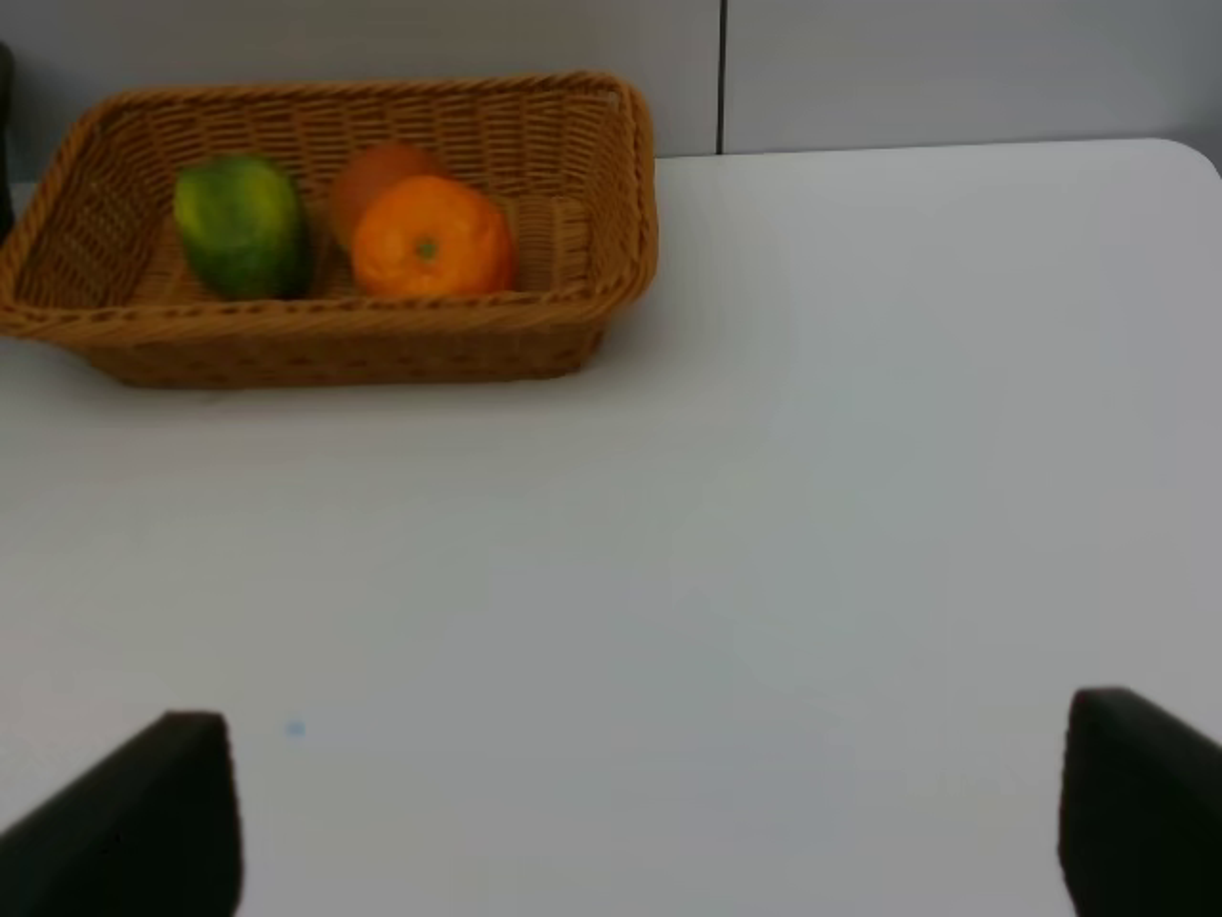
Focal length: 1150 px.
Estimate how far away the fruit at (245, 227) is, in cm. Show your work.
True size ≈ 5.8 cm
Edges: (179, 233), (307, 222)
Size in the image = sqrt((307 - 179)^2 + (233 - 222)^2) = 128 px
Distance from the camera = focal length * true size / size in the image = 1150 * 5.8 / 128 = 52.1 cm
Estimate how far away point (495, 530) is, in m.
0.491
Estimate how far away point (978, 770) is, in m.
0.402
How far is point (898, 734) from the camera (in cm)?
41.3
